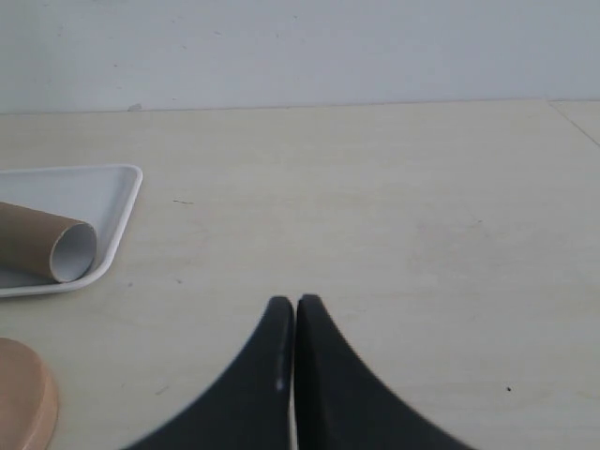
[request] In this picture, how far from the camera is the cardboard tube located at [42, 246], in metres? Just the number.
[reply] 0.358
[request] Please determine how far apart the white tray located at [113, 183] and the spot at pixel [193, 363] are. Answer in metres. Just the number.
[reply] 0.264
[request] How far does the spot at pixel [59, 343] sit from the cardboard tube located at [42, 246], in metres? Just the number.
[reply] 0.076
